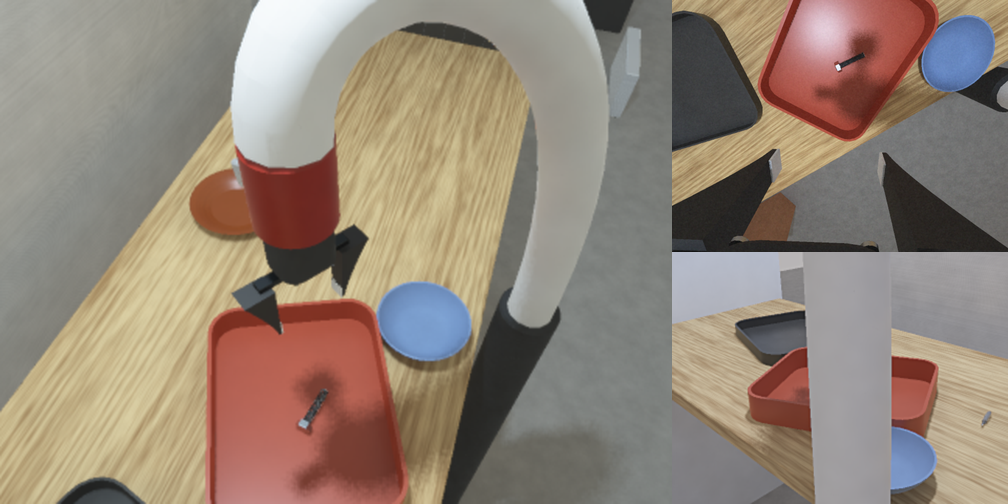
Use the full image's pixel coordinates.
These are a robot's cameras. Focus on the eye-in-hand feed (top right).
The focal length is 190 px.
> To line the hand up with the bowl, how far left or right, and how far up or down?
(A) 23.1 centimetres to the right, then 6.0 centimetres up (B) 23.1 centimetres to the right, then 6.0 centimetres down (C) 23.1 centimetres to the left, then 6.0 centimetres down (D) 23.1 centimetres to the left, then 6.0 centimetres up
(A)
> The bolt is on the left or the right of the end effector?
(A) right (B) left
(A)
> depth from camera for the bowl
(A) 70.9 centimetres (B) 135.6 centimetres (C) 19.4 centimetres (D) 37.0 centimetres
(D)
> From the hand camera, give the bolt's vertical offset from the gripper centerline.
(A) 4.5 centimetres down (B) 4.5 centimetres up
(B)
